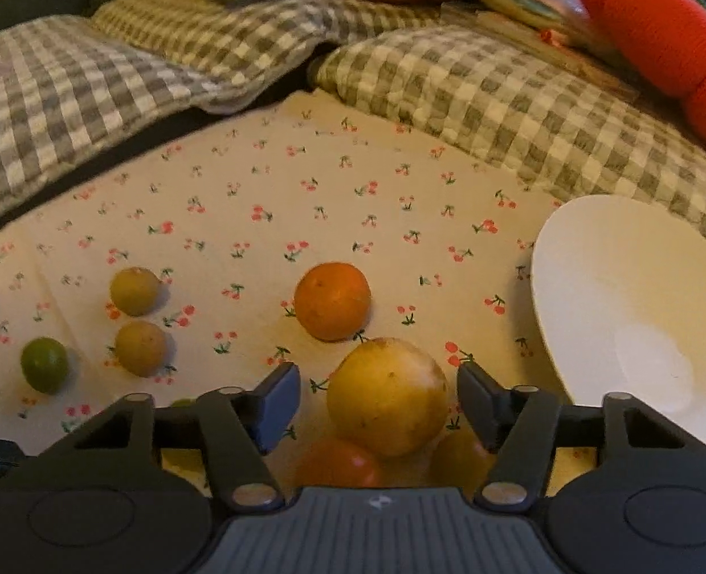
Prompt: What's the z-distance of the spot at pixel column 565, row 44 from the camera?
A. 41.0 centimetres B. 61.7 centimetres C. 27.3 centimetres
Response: A.

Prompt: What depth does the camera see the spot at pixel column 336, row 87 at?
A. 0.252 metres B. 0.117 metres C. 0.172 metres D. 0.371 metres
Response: D.

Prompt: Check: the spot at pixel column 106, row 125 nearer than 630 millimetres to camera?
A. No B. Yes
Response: B.

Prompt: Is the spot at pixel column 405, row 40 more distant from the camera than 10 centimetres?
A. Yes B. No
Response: A.

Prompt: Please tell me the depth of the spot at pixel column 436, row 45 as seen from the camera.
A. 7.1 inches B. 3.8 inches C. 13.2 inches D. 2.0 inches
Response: C.

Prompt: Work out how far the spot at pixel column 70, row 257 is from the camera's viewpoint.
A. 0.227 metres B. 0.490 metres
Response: A.

